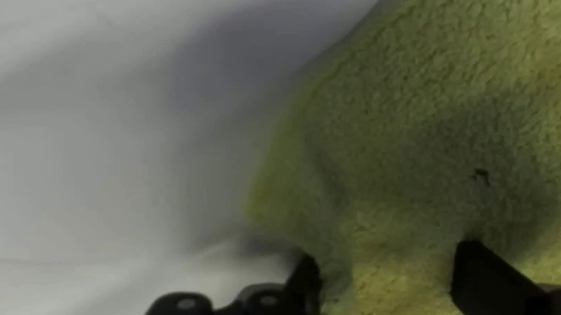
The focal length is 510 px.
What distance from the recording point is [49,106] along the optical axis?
149 mm

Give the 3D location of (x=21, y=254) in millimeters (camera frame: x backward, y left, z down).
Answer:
(-160, 80, 30)

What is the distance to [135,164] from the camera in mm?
154

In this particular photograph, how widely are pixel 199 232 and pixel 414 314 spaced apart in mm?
77

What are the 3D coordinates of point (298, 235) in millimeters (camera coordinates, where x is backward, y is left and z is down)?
(-159, -6, 25)

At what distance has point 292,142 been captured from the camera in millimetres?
153

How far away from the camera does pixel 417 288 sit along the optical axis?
0.165 m

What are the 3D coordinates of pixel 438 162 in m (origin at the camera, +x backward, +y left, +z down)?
(-0.153, -0.048, 0.002)

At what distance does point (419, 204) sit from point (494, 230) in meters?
0.027

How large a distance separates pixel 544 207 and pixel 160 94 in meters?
0.122

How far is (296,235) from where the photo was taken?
15.9 cm

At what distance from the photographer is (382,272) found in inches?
6.40

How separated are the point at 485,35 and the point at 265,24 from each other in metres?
0.062

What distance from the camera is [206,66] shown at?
147 mm

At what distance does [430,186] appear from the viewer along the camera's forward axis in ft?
0.509

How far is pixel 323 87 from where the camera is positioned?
0.148 meters

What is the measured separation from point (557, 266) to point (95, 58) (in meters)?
0.156
